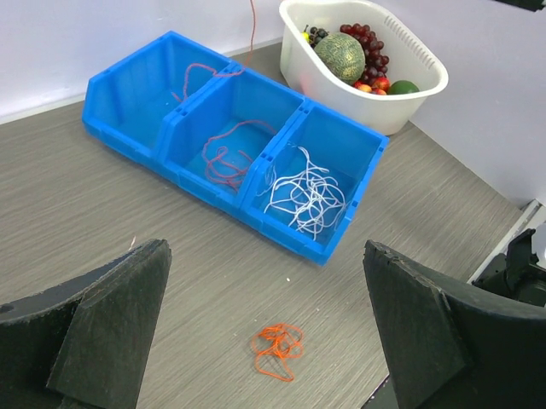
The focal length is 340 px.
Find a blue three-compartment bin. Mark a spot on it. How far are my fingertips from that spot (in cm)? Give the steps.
Where the fingertips would meet: pixel (266, 247), depth ≈ 14.9 cm
Blue three-compartment bin: pixel (133, 112), depth ≈ 62.9 cm
Ahead = object depth − fingertip depth = 62.9 − 14.9 = 48.0 cm
Right of the fingertips ≈ -26.2 cm
Down from the fingertips ≈ -19.5 cm
Straight-line distance = √(ahead² + right² + down²) = √(48.0² + (-26.2)² + (-19.5)²) = 58.1 cm
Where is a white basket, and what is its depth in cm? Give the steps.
Position in the image: (386, 112)
Edge pixels: (283, 20), (430, 95)
Size in pixels = √((430 − 283)² + (95 − 20)²) = 165 px
Real size ≈ 32.1 cm
Depth = focal length × real size / size in pixels = 340 × 32.1 / 165 = 66.1 cm
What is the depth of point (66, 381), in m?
0.074
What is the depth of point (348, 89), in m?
0.571
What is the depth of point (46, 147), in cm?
55.8
